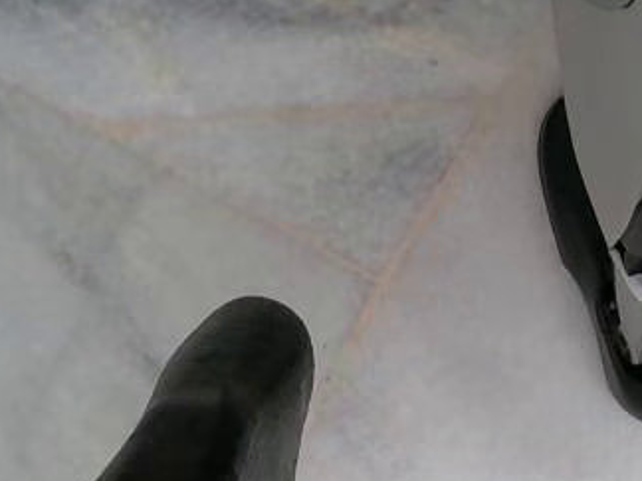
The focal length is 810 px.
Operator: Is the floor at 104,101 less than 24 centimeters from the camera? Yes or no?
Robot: no
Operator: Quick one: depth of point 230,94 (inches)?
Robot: about 20.3 inches
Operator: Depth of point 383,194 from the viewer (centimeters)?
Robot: about 49.9 centimeters
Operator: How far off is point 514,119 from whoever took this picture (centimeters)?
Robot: about 47.5 centimeters
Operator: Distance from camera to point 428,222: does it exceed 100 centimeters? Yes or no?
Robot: no
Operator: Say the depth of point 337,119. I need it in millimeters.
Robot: about 500 millimeters
